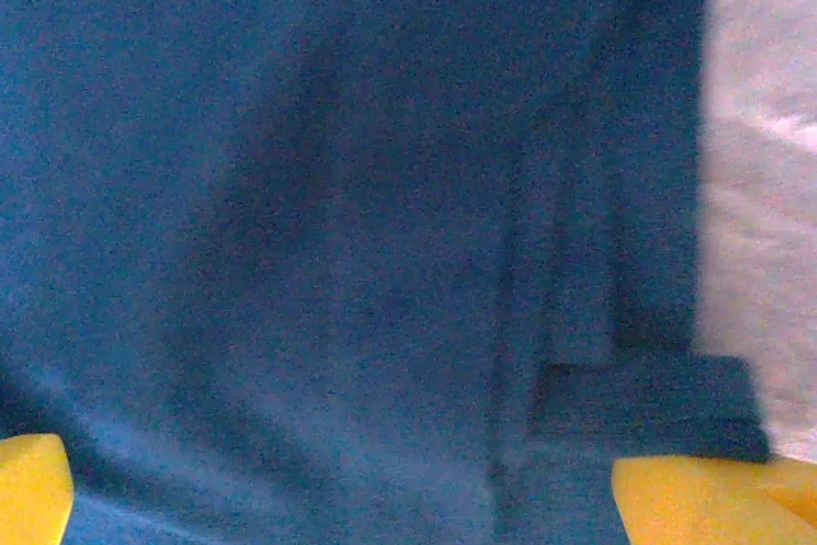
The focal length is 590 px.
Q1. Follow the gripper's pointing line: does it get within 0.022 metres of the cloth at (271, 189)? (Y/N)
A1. N

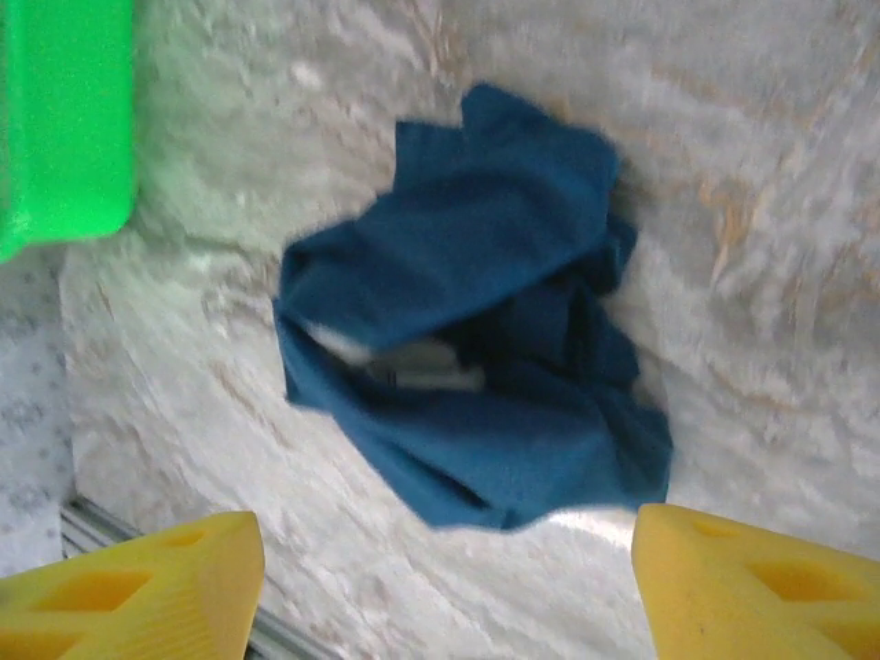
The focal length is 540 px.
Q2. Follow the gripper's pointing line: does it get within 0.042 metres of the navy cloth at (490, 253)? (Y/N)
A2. Y

